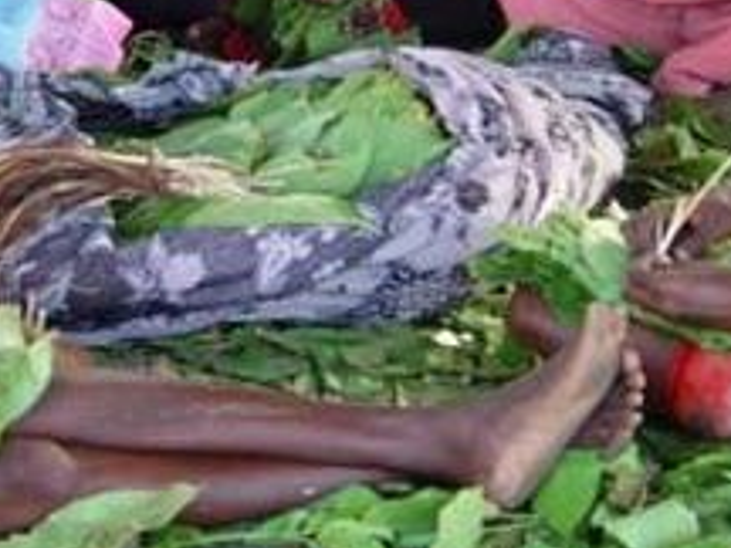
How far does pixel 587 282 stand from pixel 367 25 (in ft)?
4.74

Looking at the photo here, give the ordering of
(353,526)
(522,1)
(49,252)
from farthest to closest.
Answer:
(522,1)
(49,252)
(353,526)

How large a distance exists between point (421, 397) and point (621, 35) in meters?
1.39

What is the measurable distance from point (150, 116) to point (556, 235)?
0.89 metres

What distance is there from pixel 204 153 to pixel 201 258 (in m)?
0.26

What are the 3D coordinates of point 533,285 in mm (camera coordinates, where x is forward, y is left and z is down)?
(3317, -228, 16)

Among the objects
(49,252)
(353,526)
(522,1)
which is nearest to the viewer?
(353,526)

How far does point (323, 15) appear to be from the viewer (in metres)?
4.48

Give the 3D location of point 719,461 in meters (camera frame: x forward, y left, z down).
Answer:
(3.13, -0.45, 0.24)

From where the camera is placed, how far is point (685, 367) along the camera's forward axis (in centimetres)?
321

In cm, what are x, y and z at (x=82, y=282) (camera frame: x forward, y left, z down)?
(343, 41, 1)

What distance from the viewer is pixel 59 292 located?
342 centimetres

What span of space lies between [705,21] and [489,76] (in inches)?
32.9

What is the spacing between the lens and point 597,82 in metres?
4.15

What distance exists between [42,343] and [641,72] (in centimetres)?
201

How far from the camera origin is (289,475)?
300 centimetres

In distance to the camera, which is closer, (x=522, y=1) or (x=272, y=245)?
(x=272, y=245)

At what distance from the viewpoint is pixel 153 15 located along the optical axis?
4.74m

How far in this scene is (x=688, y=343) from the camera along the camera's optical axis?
3.20 meters

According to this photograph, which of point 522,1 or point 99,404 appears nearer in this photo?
point 99,404

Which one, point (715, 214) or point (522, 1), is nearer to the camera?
point (715, 214)

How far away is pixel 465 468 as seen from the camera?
3.00 meters

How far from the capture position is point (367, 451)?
3.02 metres
